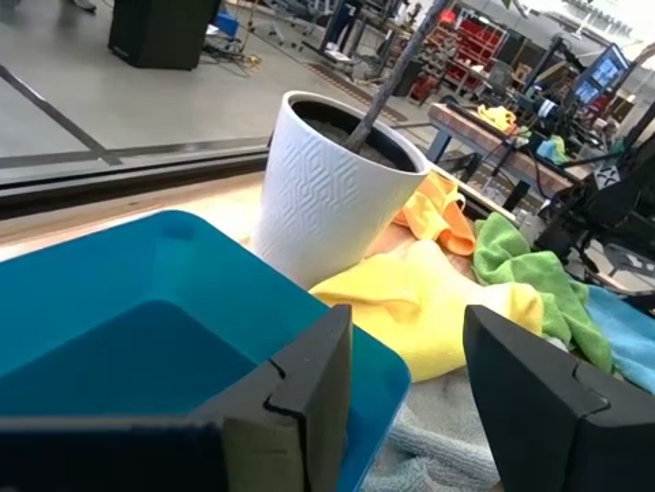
is the spot at (x=603, y=70) closer than 3 m to the camera
True or false? Answer: True.
Along the viewing direction, how far away is the spot at (x=580, y=127)? Answer: Around 1.65 m.
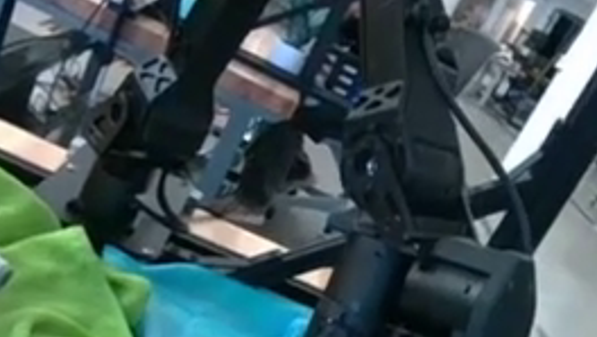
is the spot at (x=552, y=166) closer than 1 m to the camera
True or false? Answer: True.
Along the viewing direction, how far away is the spot at (x=367, y=152)? Answer: Around 0.44 m.
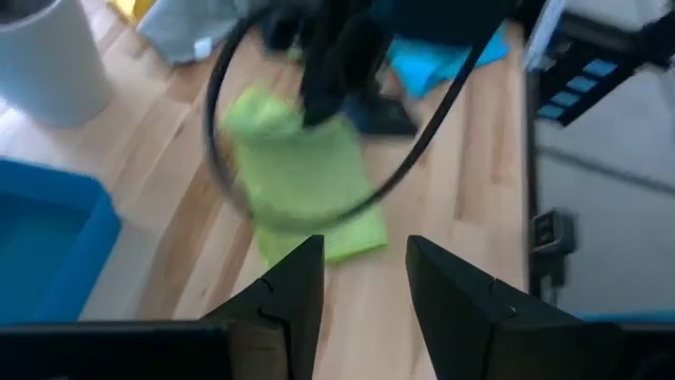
is the spot at (x=512, y=144) closer than 1 m to the camera
True or false? Answer: True.
Along the viewing direction, how far away is the spot at (x=149, y=316)? Answer: Around 0.32 m.
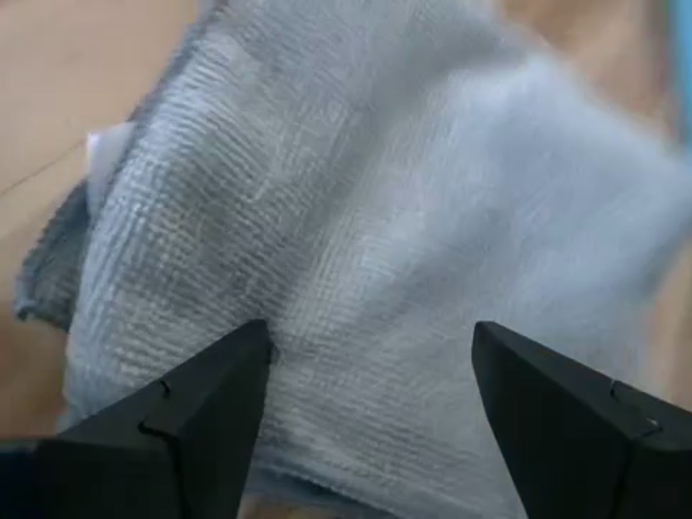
is the spot at (x=261, y=365) closer than 0.038 m to the camera
True or false? Answer: False.
Along the viewing direction, how far away is the spot at (x=538, y=440)? Answer: Around 0.08 m.
